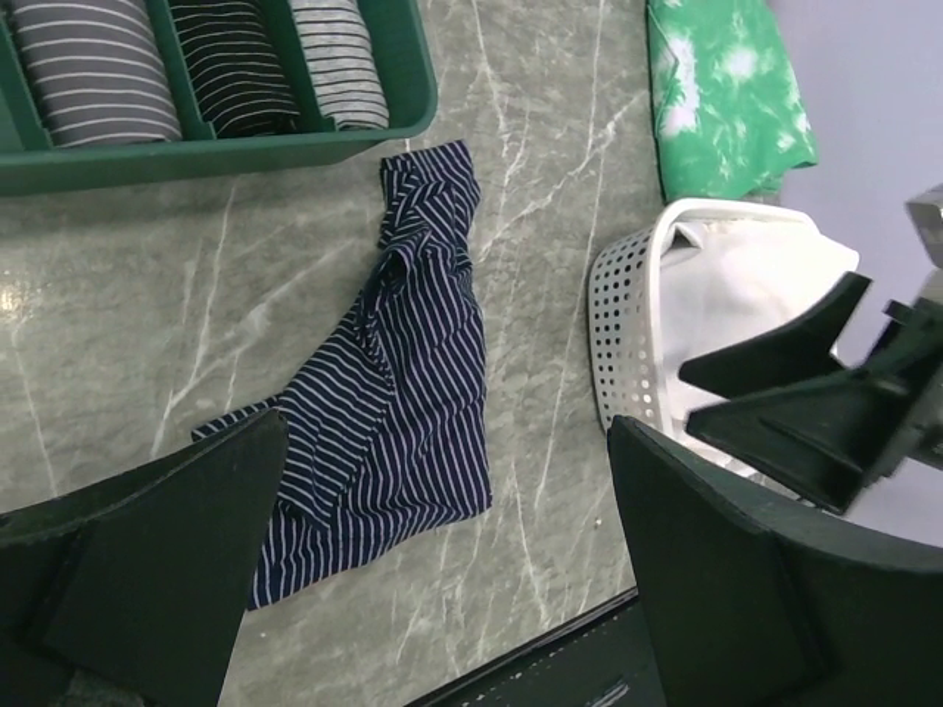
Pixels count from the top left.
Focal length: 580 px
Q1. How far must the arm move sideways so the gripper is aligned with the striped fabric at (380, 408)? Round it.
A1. left 5 cm

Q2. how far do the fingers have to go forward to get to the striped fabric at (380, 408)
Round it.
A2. 12 cm

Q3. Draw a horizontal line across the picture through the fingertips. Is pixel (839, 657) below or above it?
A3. below

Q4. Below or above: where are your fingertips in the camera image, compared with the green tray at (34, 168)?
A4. below

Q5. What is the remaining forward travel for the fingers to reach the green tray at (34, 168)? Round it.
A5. 10 cm

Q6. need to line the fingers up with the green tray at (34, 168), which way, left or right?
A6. left

